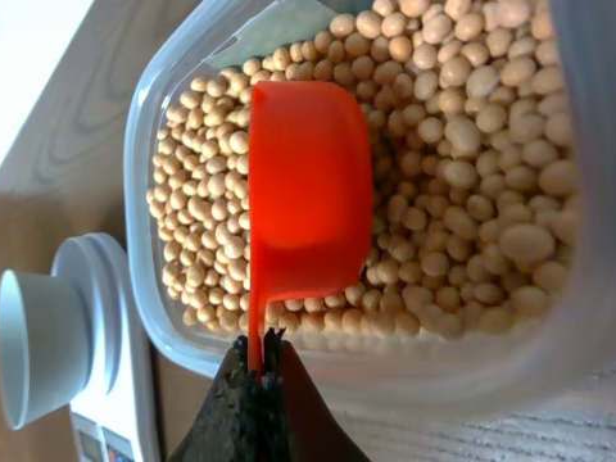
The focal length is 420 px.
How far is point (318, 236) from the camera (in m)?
0.10
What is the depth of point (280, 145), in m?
0.10
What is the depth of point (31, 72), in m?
0.54
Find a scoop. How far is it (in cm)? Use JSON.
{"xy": [309, 152], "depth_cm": 9.8}
